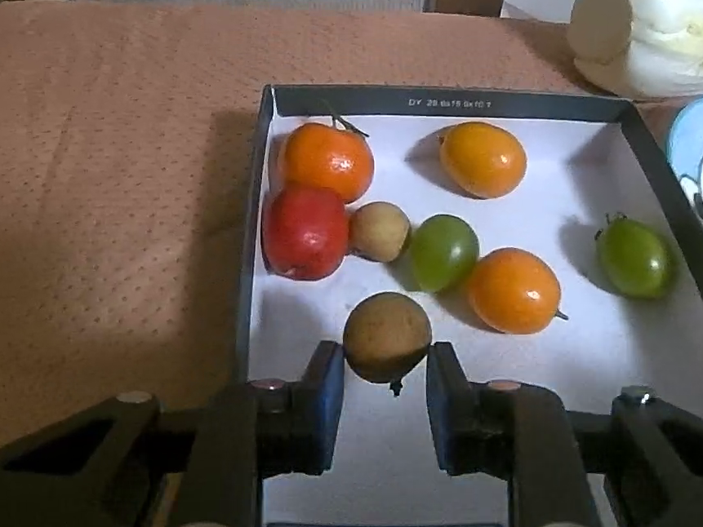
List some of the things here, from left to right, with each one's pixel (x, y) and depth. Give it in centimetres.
- small red fruit: [304, 230], 21.2 cm
- orange tomato: [316, 155], 23.2 cm
- green tomato: [443, 250], 21.8 cm
- orange tomato: [486, 160], 25.1 cm
- orange tomato: [512, 290], 20.4 cm
- green tomato: [636, 260], 22.5 cm

